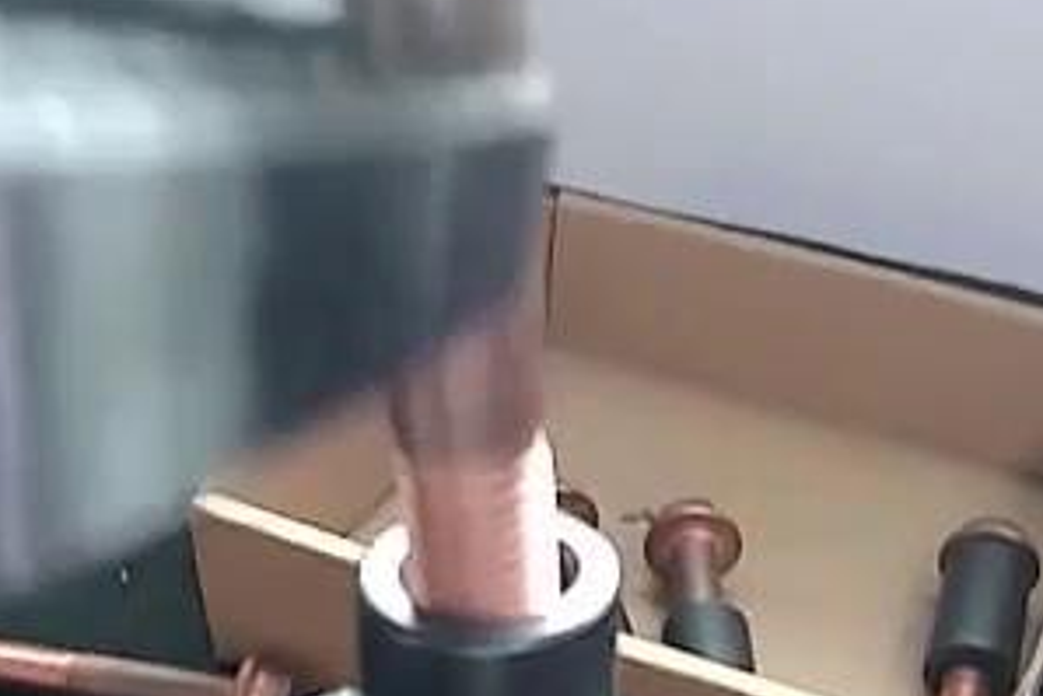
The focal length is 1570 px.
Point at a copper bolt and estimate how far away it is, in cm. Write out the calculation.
Pixel: (694, 540)
Endpoints: (645, 550), (740, 550)
Apparent span = 740 - 645 = 95 px
True span ≈ 2.0 cm
Distance = focal length * true span / apparent span = 1570 * 2.0 / 95 = 33.1 cm
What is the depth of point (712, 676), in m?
0.260
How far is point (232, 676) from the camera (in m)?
0.318
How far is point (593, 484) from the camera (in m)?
0.372
